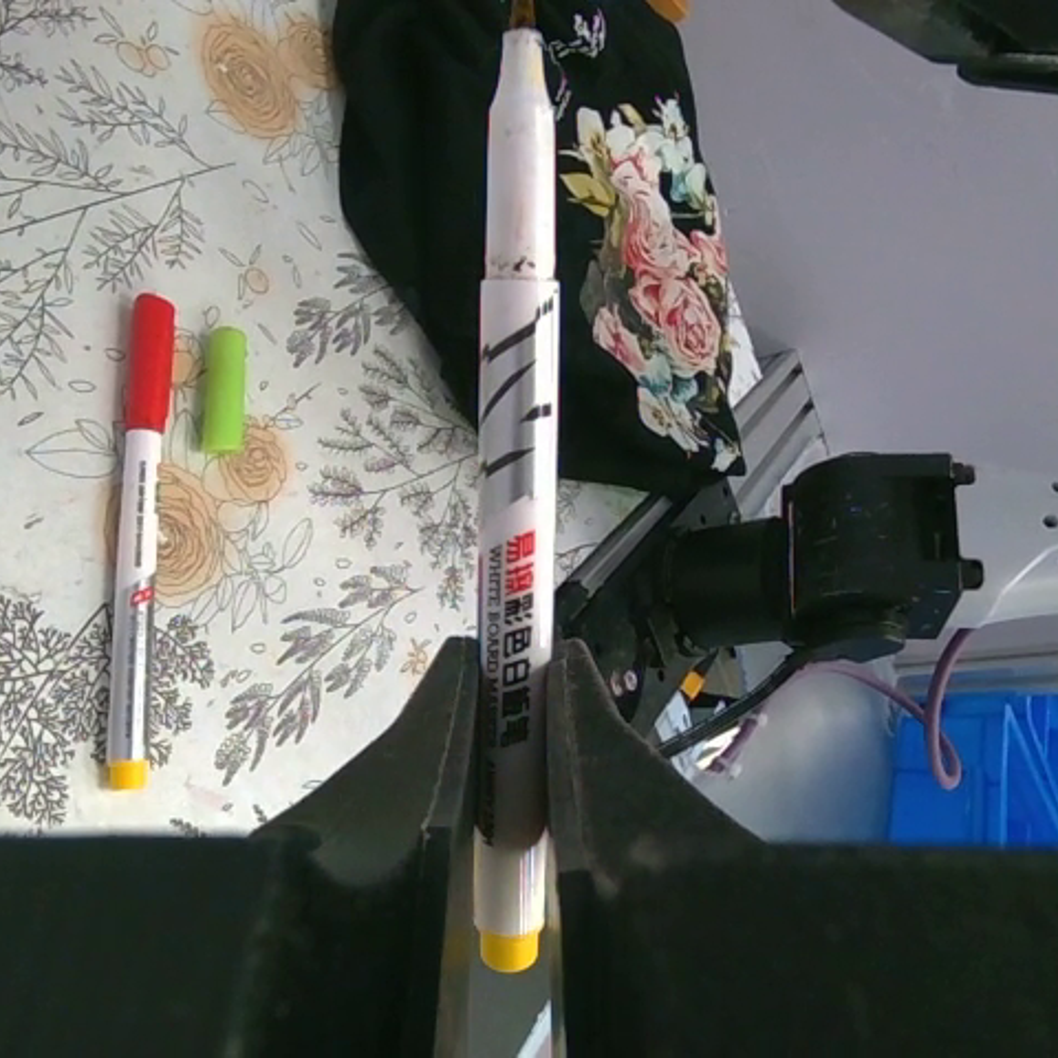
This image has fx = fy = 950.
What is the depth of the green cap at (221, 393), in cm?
31.2
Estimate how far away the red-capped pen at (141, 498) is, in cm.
27.0
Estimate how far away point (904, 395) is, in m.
0.723
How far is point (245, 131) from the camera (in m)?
0.331
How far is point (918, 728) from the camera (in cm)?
77.8
